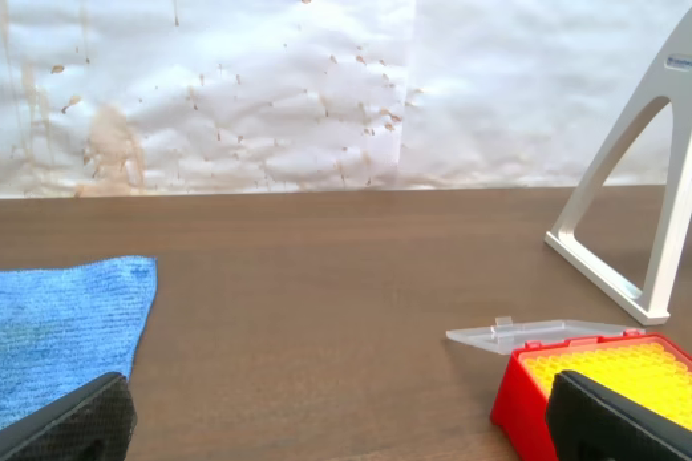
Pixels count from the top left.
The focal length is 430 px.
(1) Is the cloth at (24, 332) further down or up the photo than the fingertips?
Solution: Up.
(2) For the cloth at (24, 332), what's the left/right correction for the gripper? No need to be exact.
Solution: Left: 10 in.
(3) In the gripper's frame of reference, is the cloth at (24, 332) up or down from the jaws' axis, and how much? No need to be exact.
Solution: Down: 6 in.
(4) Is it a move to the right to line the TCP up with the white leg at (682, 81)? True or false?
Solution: True.
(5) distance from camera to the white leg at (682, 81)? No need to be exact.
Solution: 14 in.
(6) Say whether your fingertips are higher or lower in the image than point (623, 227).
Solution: Lower.
